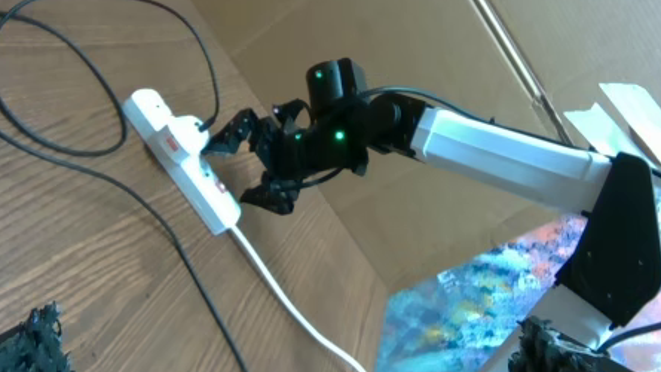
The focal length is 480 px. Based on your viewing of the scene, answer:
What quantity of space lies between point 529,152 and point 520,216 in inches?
19.25

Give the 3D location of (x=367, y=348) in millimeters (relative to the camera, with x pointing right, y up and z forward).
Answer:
(60, -270, 813)

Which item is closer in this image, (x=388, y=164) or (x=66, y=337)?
(x=66, y=337)

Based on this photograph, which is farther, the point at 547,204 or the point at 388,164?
the point at 388,164

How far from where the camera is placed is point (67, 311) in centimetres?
38.7

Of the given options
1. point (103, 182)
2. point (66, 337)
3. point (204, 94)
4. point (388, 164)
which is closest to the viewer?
point (66, 337)

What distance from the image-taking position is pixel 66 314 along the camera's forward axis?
1.259ft

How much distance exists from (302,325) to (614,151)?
61.7 centimetres

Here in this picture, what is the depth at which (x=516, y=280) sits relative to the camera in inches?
38.97

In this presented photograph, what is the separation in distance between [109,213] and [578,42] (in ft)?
2.521

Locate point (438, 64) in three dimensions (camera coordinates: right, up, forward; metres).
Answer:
(0.190, 0.215, 0.867)

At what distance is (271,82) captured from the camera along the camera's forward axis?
0.955 metres

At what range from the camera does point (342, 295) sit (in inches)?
32.77

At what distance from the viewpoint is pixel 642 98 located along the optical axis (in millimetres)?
834

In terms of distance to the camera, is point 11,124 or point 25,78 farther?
point 25,78

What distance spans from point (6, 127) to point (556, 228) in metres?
0.897

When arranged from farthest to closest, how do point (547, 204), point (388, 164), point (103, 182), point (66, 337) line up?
point (388, 164) > point (103, 182) > point (547, 204) > point (66, 337)

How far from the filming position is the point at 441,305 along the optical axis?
1.037 meters

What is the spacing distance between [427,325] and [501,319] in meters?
0.150

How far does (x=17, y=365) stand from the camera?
78 mm

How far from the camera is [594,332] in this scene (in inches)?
15.73

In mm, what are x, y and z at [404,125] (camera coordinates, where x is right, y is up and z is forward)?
(78, 65, 522)

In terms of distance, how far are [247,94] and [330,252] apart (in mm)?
346
